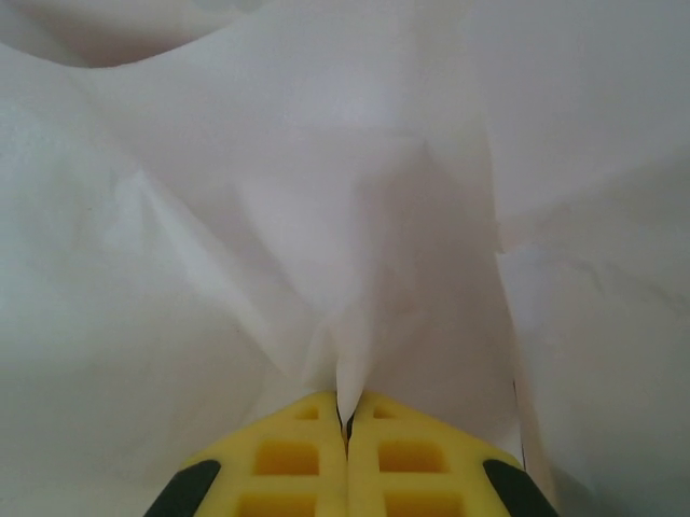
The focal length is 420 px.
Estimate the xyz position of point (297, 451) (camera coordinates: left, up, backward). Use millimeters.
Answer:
(9, -33, -71)

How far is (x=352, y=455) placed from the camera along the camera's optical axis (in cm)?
6.5

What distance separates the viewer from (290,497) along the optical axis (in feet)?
0.189

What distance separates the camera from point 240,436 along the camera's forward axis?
0.231 ft

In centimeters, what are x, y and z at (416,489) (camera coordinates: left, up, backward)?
(-0.9, -3.2, -5.7)

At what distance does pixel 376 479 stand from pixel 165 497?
0.093ft

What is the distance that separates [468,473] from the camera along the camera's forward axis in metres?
0.060

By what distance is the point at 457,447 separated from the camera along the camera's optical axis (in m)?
0.067

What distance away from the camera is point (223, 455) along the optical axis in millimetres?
65

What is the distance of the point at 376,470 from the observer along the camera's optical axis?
2.40 inches

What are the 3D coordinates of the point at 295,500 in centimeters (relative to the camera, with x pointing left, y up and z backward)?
(0.7, -3.4, -5.7)

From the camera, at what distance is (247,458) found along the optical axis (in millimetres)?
65

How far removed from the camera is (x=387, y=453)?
0.230 feet
